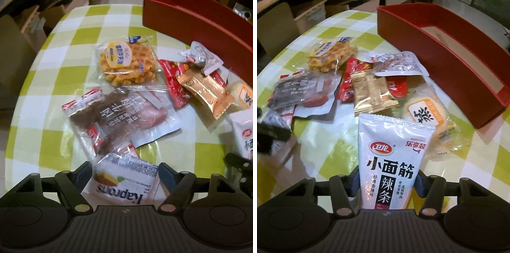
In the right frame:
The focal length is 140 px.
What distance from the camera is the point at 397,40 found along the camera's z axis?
0.229m

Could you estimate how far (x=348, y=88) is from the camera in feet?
0.616

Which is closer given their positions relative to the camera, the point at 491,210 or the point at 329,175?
the point at 491,210

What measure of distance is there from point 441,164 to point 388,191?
0.289 feet

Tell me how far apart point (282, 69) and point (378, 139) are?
0.876ft

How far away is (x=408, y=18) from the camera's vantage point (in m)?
0.266

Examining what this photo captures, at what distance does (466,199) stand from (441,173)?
0.106 metres

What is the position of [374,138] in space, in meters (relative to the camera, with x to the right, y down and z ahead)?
(-0.007, 0.009, 0.112)

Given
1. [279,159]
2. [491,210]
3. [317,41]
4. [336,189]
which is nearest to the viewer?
[491,210]

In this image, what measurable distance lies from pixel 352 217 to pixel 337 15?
0.474 m

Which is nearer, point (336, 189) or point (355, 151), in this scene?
point (336, 189)

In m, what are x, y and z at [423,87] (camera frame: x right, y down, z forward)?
(0.057, -0.056, 0.198)

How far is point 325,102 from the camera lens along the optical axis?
0.185 meters

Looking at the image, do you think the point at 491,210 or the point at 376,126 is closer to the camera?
the point at 491,210

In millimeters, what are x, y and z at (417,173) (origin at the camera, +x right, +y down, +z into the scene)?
(26, 36, 106)

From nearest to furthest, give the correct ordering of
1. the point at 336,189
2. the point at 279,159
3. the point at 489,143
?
the point at 336,189 → the point at 279,159 → the point at 489,143

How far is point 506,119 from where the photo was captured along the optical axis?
0.190m

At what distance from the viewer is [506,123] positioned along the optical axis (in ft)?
0.613

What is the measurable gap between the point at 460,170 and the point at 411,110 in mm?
100

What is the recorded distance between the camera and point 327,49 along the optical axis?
7.61 inches

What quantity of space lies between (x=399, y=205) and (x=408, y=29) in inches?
9.31

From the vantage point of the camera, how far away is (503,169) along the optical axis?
15.5 centimetres

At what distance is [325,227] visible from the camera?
41 millimetres
